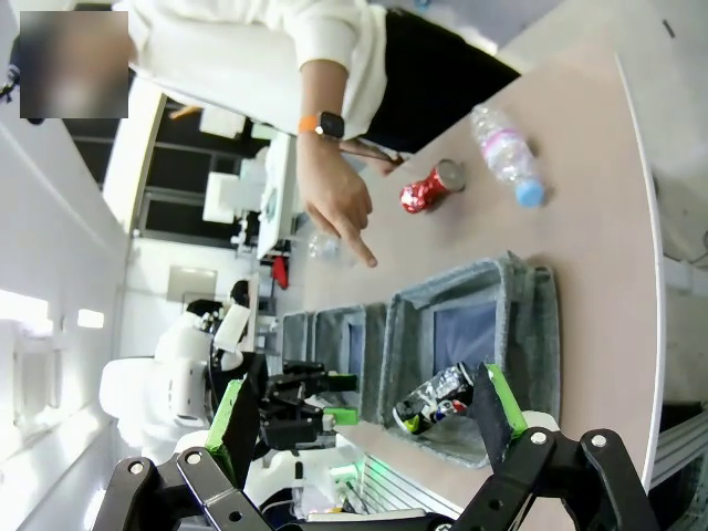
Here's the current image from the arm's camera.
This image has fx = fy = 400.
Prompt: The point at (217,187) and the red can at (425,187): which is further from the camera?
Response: point at (217,187)

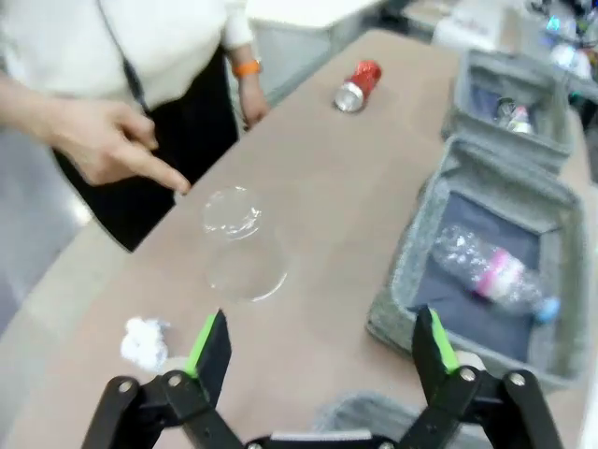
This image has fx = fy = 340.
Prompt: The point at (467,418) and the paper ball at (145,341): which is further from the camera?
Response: paper ball at (145,341)

